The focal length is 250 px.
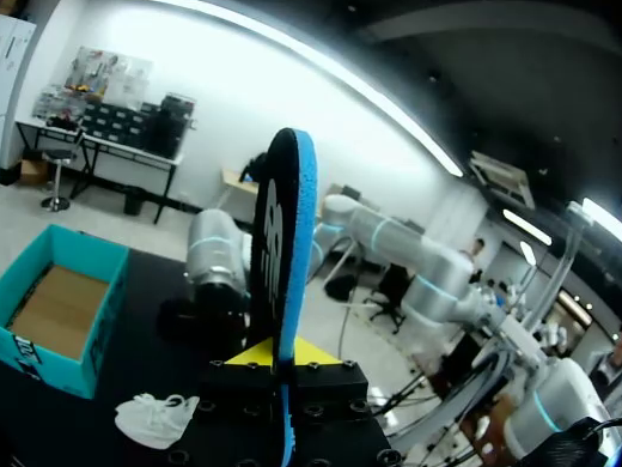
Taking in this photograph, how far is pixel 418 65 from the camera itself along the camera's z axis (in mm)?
2726

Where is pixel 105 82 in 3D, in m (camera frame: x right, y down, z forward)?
(-2.335, -1.842, 1.816)

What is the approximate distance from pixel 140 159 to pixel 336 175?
8.817ft

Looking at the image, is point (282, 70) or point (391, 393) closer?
point (391, 393)

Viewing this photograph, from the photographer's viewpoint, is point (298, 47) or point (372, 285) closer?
point (298, 47)

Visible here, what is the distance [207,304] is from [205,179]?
2.993 meters

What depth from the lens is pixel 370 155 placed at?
12.038 feet

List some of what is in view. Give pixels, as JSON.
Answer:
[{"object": "insole", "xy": [292, 223]}]

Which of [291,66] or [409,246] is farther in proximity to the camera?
[291,66]

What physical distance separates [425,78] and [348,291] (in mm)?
3268

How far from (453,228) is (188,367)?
5.082 meters

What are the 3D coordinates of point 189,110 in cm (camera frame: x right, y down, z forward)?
(-122.6, -129.5, 218.5)

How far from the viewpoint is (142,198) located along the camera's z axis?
2403 mm

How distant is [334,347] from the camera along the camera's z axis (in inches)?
83.71

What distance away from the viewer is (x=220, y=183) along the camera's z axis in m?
3.042

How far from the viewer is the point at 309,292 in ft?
9.251

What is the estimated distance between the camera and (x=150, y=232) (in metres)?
2.290

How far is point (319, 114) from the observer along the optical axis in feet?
10.287
